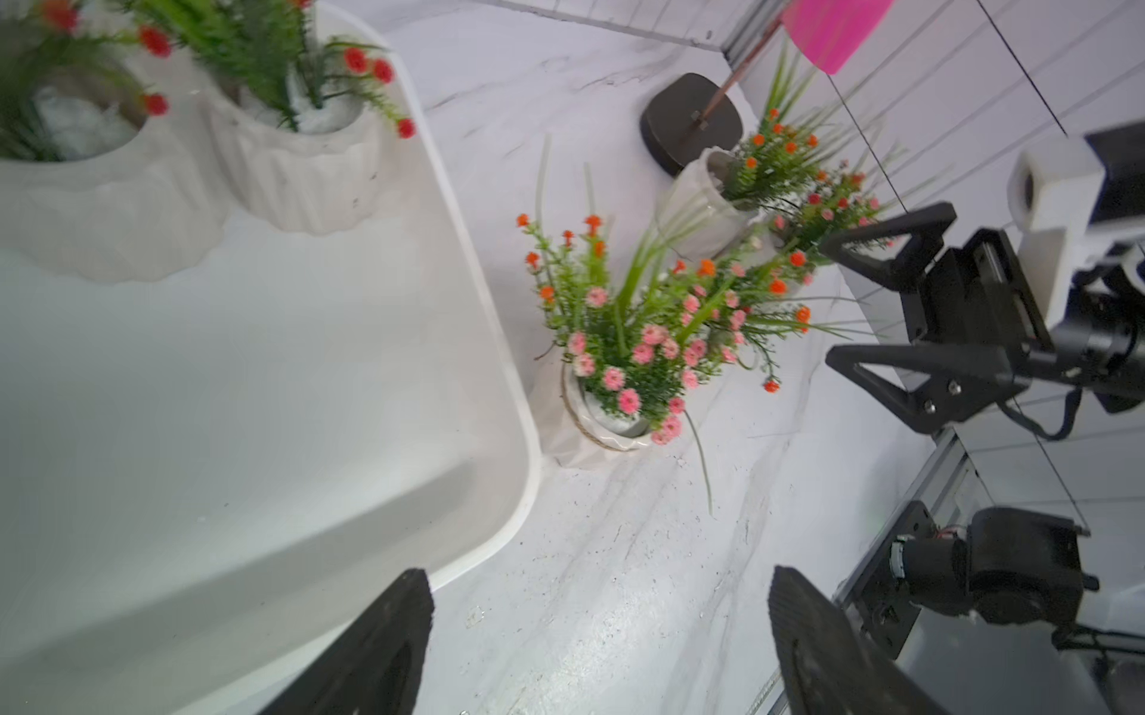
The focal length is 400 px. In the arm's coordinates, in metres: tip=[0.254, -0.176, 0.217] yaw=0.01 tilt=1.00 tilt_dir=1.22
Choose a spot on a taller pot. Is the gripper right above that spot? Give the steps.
Taller pot: pixel (610, 428)
Going straight down, the gripper lands at: (467, 573)
Offset right in the picture ~ 0.078 m
Offset up in the picture ~ 0.076 m
Picture right, in the arm's axes = (cos(yaw), sin(yaw)) = (cos(0.01), sin(0.01)) = (1.000, 0.010)
Picture up, in the arm's axes = (-sin(yaw), cos(yaw)) = (-0.010, 1.000)
Move = offset right * picture right + offset up * picture up = 0.078 * (1.000, 0.010) + 0.076 * (-0.010, 1.000) = (0.077, 0.077) m
Target = tip + move = (0.254, -0.176) + (0.077, 0.077) = (0.331, -0.099) m
Distance to move = sqrt(0.077**2 + 0.077**2) = 0.109 m
Lined up (within 0.02 m)? 0.109 >= 0.02, so no
